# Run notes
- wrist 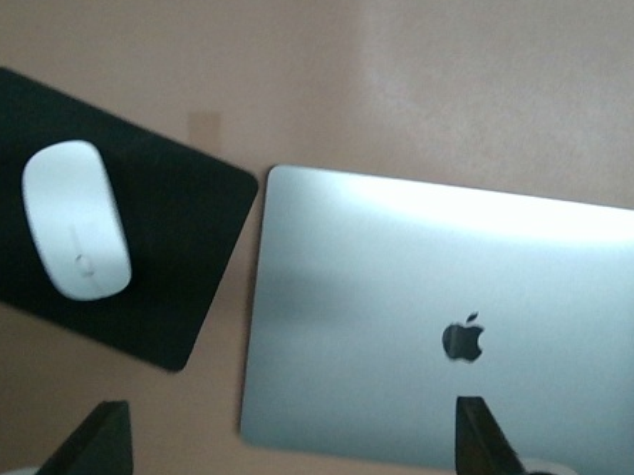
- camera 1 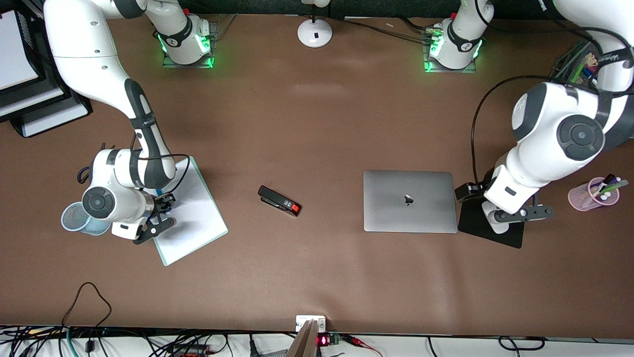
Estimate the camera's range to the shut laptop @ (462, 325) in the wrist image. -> About 0.397 meters.
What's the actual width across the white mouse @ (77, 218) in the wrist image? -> The white mouse @ (77, 218) in the wrist image: about 0.059 meters.
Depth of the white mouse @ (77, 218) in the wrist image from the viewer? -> Somewhere near 0.374 meters.
